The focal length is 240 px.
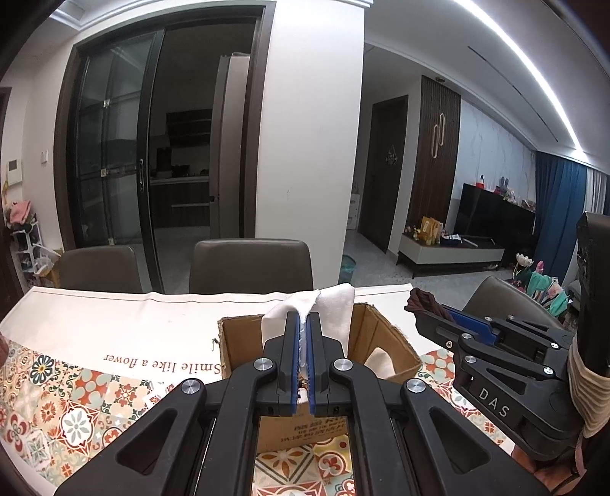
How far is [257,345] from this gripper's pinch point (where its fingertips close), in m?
0.23

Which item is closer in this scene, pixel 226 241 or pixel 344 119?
pixel 226 241

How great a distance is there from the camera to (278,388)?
2.82 inches

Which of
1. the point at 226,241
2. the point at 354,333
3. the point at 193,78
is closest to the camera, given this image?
the point at 354,333

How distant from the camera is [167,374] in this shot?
0.35m

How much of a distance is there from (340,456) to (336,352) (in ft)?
0.97

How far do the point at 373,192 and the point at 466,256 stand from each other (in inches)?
63.65

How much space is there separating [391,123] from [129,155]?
2987 mm

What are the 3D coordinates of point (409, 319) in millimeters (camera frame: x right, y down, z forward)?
(285, 161, 566)

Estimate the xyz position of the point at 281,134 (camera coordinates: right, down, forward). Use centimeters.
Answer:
(-11.8, -70.8, 119.6)

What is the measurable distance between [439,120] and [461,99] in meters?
0.64

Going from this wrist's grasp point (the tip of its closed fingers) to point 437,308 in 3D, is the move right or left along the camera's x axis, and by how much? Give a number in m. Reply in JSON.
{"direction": "right", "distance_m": 0.107}

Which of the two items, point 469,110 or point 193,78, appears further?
point 193,78

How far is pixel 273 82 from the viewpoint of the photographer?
1.05 meters

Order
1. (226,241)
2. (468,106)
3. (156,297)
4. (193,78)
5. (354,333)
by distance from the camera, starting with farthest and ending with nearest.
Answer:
(193,78) > (468,106) > (226,241) > (156,297) > (354,333)

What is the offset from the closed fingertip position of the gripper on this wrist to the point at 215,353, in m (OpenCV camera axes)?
(-0.173, 0.152, 0.291)

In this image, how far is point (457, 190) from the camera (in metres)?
2.44

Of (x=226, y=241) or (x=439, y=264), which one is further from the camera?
(x=439, y=264)

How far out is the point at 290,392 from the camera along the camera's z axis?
0.227ft

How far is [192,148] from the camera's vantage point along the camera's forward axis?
9.886 ft

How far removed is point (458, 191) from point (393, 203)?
930mm

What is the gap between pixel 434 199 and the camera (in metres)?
2.42

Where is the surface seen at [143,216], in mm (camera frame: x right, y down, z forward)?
(-1050, -283, 1277)

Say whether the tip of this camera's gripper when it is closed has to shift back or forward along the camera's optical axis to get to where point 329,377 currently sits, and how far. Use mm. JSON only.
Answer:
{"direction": "back", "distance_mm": 54}

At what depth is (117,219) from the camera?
125.9 centimetres

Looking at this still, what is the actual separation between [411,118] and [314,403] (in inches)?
116.39

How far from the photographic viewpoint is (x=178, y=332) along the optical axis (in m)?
0.46
